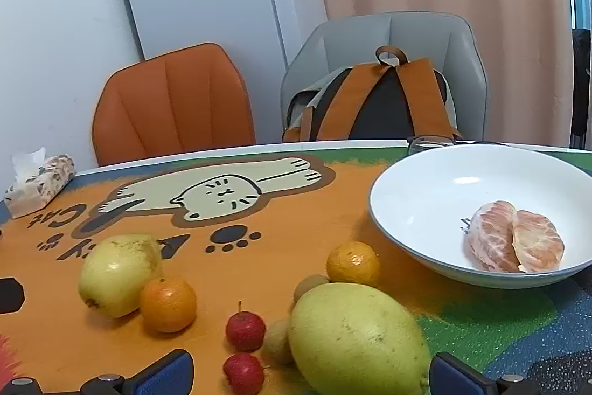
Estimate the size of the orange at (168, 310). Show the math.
True size ≈ 4.1 cm
Edges: (168, 277), (168, 335)
Size in pixels = 335 - 277 = 58 px
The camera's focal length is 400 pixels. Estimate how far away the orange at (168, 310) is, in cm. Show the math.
Depth = focal length * true size / size in pixels = 400 * 4.1 / 58 = 28.3 cm
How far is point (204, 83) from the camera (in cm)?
103.9
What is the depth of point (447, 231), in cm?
31.4
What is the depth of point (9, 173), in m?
0.77
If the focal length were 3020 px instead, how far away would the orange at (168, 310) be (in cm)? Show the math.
Depth = focal length * true size / size in pixels = 3020 * 4.1 / 58 = 213.5 cm
